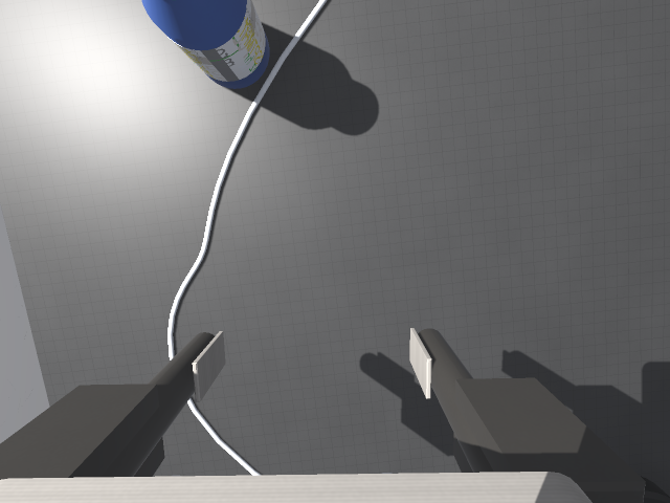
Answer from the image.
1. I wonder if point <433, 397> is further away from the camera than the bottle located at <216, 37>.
Yes.
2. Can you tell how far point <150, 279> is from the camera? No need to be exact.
10 in.
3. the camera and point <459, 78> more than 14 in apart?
No.
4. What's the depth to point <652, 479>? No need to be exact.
11 in.
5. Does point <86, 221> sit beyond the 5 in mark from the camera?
Yes.
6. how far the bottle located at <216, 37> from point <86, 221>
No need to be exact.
6 in.
